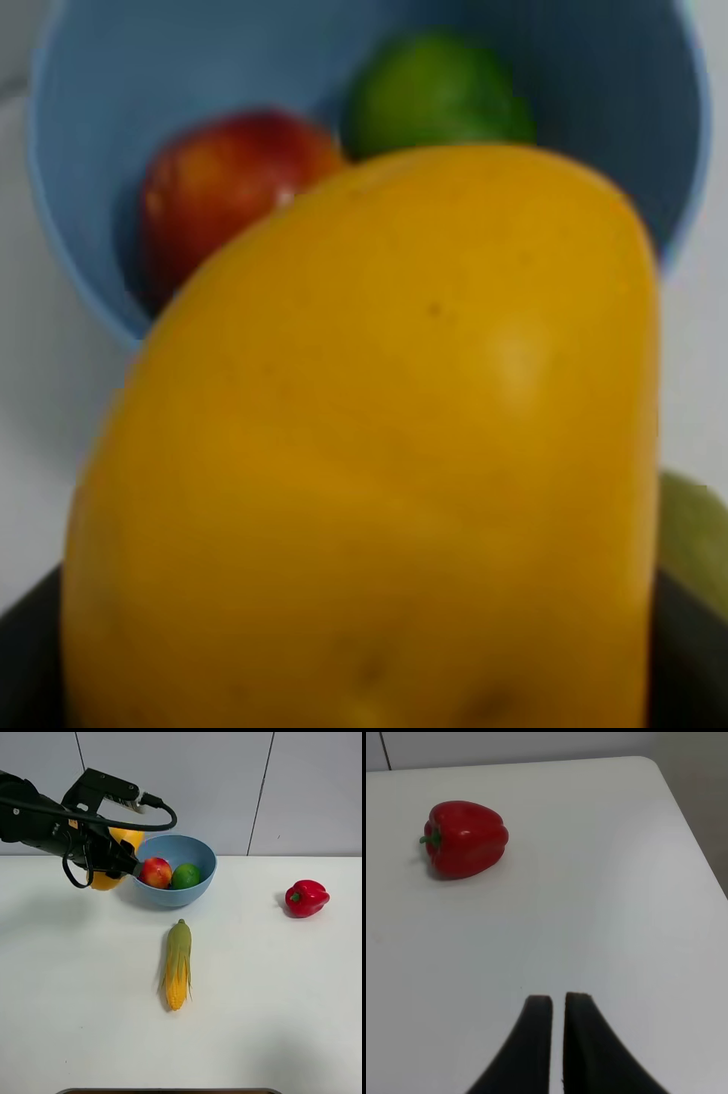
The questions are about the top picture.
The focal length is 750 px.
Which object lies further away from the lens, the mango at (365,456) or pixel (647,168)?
pixel (647,168)
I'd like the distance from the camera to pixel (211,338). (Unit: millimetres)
65 mm
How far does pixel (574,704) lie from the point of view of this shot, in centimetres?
6.7 cm
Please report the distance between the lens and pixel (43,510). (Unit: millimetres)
258 mm
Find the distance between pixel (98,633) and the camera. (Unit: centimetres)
6.5 cm
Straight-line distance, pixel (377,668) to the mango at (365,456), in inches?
0.7 in
